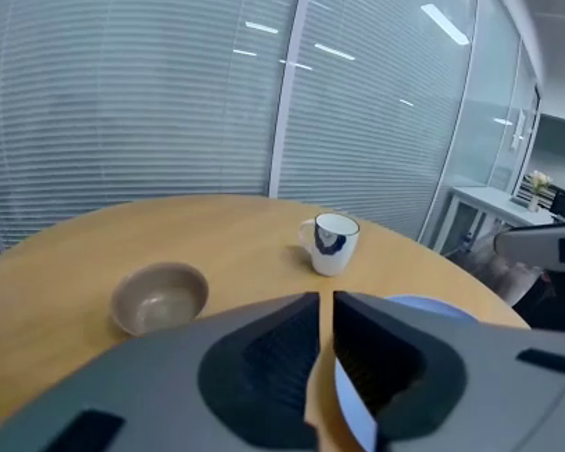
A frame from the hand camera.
[request] Is the bowl at <158, 296> in front of the spot at <251, 82>, as seen from the camera? Reply YES or NO.
[reply] YES
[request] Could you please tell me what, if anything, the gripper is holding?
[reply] The gripper does not appear to be holding anything.
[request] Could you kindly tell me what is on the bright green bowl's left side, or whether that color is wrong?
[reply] The bowl is brownish, not green.
[request] Pick the farther one: the spot at <401, 247> or the spot at <417, 71>.
[reply] the spot at <417, 71>
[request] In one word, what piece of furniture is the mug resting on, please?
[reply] Table
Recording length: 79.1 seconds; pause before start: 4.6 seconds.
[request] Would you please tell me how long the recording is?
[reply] 79.1 seconds
